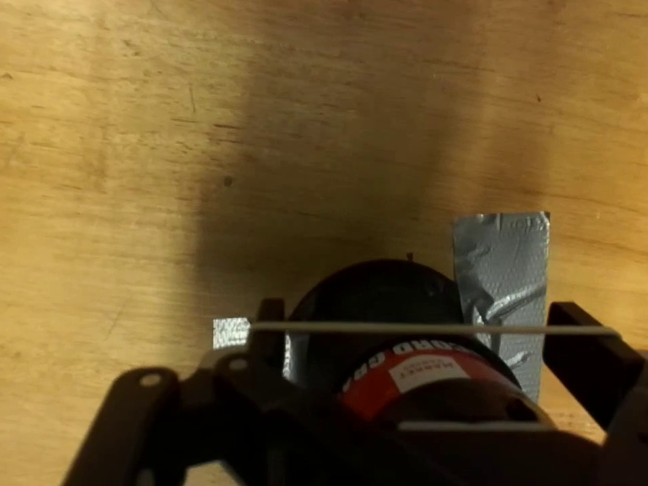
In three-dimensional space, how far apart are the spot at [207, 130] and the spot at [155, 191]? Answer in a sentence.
The distance of the spot at [207, 130] from the spot at [155, 191] is about 1.4 inches.
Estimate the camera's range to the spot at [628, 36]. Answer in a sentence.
As far as I can tell, the spot at [628, 36] is 9.0 inches from the camera.
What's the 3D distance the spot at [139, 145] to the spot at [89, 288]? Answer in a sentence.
The spot at [89, 288] lies at a distance from the spot at [139, 145] of about 2.7 inches.
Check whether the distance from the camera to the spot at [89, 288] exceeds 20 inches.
No
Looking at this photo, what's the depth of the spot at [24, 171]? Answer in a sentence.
The depth at the spot at [24, 171] is 8.4 inches.
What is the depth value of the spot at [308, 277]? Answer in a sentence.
As far as I can tell, the spot at [308, 277] is 9.2 inches from the camera.
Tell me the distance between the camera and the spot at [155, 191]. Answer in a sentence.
Measured from the camera, the spot at [155, 191] is 8.7 inches away.
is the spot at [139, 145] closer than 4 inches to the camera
No
